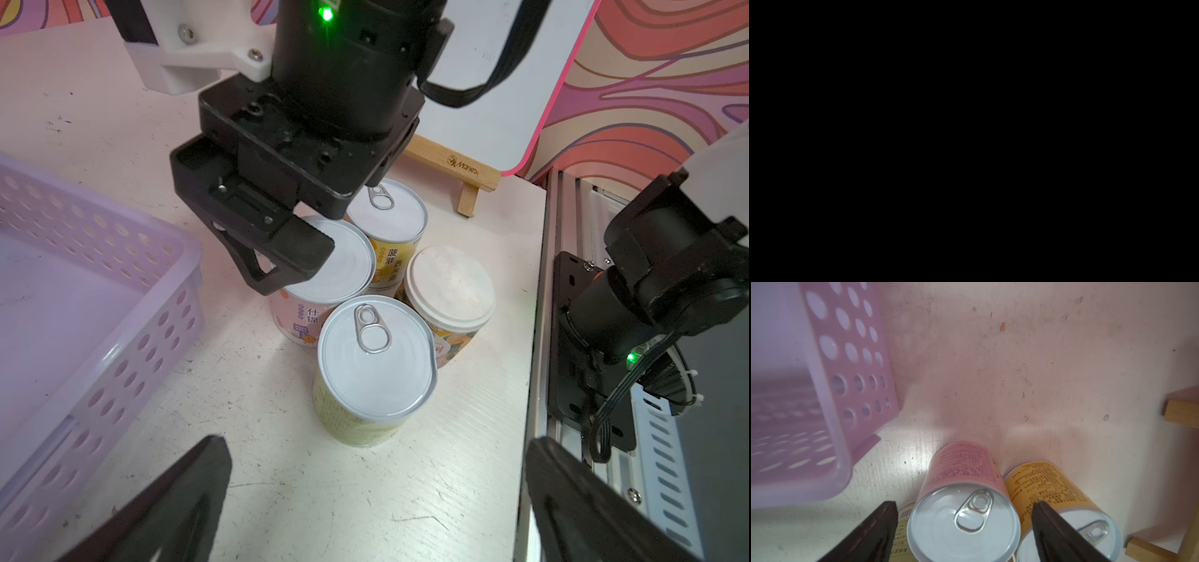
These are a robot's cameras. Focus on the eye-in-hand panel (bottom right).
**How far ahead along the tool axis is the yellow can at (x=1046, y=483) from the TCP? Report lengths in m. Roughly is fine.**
about 0.03m

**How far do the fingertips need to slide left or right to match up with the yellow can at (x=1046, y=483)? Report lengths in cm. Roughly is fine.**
right by 6cm

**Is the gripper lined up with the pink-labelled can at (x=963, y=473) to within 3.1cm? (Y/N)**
Y

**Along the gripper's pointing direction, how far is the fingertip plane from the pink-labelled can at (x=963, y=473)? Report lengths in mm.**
about 17mm

